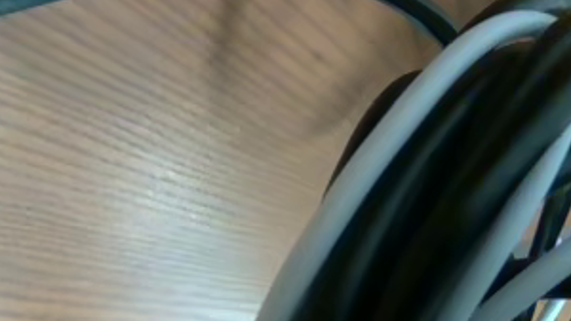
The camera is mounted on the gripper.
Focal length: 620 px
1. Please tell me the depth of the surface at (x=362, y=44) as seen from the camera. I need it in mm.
205 mm
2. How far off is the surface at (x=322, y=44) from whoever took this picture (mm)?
194 mm
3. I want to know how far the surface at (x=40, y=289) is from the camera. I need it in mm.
230 mm
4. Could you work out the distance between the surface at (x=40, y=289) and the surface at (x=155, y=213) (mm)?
54 mm
